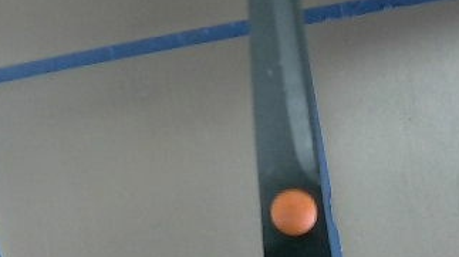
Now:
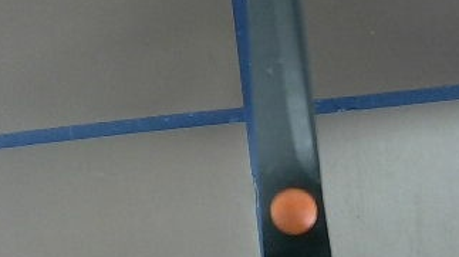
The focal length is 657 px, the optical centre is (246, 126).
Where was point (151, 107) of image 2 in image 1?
[190, 20]
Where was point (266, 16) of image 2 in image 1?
moved
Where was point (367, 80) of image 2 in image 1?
out of view
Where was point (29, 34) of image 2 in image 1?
out of view
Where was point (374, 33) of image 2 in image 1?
out of view
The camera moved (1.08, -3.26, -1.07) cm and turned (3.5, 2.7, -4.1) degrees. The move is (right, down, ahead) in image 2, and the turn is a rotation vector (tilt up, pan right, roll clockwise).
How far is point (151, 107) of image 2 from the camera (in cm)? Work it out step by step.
In image 1: (190, 20)
Lens distortion: small
Without the rotation = (190, 20) rotated by (-3.5, -2.7, 4.1) degrees = (166, 56)
Shift in y = 56 - 107 = -51 px
Pixels from centre = 56 - 126 = -70 px
Depth = (focal length · move down - pixels from centre · move ahead) / shift = (657 · (-3.26) - (-70) · (-1.07)) / (-51) = (-2141.82 - 74.9) / (-51) = -2216.72 / (-51) = 43.5 cm
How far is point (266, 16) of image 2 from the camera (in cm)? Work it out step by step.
In image 1: it moved, so can't triangulate
Depth ≈ 13.6 cm
